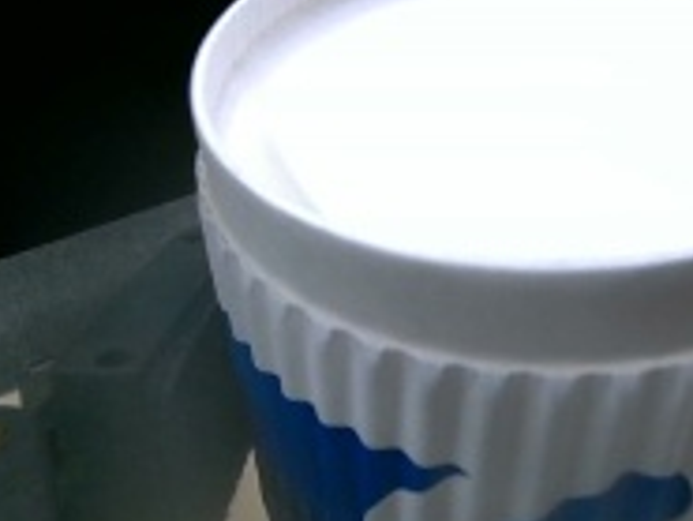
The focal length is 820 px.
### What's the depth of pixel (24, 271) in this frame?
Somewhere near 1.721 m.

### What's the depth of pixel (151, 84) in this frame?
Somewhere near 1.198 m.

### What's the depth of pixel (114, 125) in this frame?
Somewhere near 1.236 m.

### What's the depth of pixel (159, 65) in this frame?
Somewhere near 1.177 m.

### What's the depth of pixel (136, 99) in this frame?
Somewhere near 1.211 m.

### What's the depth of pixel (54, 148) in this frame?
Somewhere near 1.246 m.

